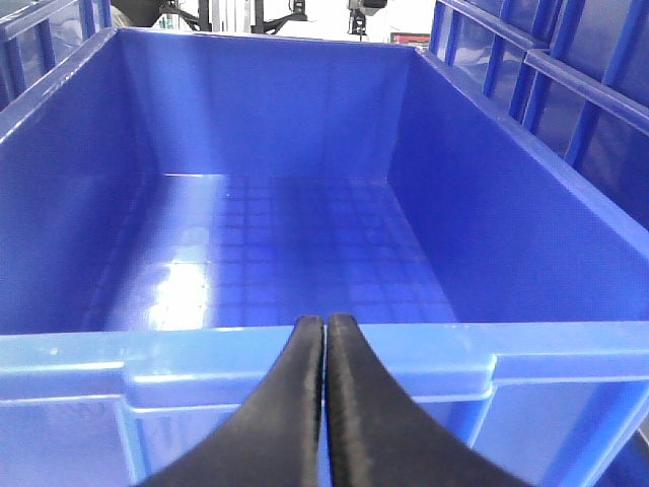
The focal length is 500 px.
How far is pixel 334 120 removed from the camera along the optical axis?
0.600 metres

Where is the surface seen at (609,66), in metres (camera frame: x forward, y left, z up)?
(0.508, -0.287, 0.160)

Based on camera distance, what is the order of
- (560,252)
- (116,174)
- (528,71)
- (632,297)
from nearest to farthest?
1. (632,297)
2. (560,252)
3. (116,174)
4. (528,71)

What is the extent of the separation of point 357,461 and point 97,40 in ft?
1.712

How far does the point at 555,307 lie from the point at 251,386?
20.6 centimetres

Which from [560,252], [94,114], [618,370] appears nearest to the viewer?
[618,370]

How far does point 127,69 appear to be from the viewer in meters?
0.540

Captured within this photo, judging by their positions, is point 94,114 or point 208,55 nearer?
point 94,114

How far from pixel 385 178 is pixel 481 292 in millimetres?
291

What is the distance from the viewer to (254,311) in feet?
1.382

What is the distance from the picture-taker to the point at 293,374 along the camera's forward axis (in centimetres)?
8.8

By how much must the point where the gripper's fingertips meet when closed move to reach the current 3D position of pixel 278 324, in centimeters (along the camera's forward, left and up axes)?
(28.9, 3.7, -5.0)

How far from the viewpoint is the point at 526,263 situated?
32.3cm

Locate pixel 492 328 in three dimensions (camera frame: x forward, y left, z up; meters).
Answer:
(0.188, -0.063, -0.038)

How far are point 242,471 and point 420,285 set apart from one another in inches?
16.47

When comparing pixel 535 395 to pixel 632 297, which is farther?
pixel 632 297

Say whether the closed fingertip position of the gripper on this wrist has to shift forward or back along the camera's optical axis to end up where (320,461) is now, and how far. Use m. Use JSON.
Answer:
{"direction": "forward", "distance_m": 0.058}

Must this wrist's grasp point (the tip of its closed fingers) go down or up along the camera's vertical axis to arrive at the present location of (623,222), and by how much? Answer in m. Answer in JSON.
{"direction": "up", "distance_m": 0.032}

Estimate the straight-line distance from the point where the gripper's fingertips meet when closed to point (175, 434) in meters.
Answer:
0.088

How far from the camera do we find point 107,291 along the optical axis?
0.433 metres

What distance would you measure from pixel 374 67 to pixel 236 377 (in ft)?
1.567

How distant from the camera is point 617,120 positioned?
1.606 feet

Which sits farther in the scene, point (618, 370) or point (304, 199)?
point (304, 199)

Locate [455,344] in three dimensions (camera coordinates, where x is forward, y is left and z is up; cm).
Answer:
(17.9, -4.7, -4.2)

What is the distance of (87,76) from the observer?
43.0cm

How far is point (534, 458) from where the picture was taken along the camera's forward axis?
0.228 metres

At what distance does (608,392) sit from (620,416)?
17mm
